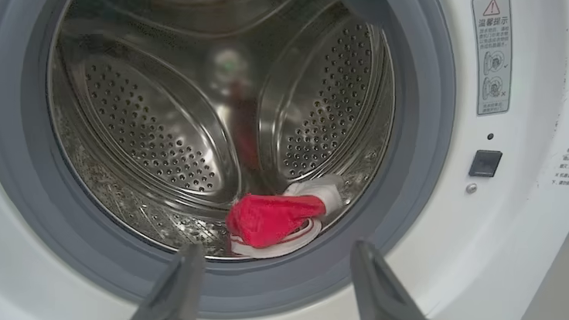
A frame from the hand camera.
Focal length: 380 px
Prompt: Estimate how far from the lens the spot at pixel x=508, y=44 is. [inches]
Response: Its depth is about 10.2 inches.

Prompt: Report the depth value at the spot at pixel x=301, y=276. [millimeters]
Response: It's about 332 millimeters away.

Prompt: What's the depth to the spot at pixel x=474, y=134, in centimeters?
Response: The camera is 28.6 centimeters from the spot at pixel x=474, y=134.

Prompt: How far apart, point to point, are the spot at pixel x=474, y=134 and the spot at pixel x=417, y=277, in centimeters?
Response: Somewhere around 13.8 centimeters.

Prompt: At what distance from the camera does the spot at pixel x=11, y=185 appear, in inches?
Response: Maybe 10.0 inches.

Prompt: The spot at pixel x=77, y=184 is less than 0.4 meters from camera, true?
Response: Yes.

